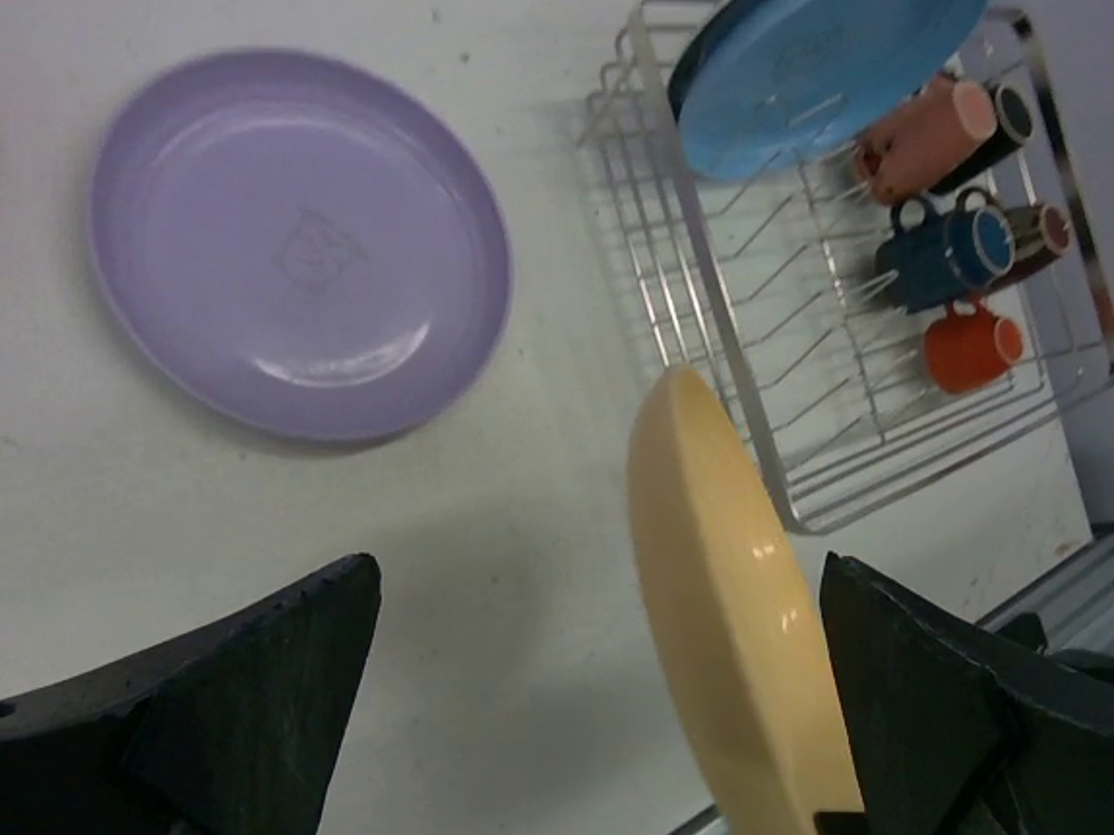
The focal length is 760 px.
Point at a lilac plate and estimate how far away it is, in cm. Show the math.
Position in the image: (299, 241)
Edge pixels: (242, 419), (358, 69)
Span in the image = √((358 - 242)² + (419 - 69)²) = 369 px
Physical span ≈ 19.3 cm
Depth = focal length × physical span / span in the image = 760 × 19.3 / 369 = 39.8 cm
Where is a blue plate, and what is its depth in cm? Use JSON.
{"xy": [781, 76], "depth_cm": 46.8}
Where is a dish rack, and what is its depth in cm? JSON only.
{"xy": [750, 287], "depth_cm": 55.1}
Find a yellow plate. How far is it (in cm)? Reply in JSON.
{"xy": [690, 516], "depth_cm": 20.3}
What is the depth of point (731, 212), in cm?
54.9
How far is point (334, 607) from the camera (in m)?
0.127
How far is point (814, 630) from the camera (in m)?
0.329
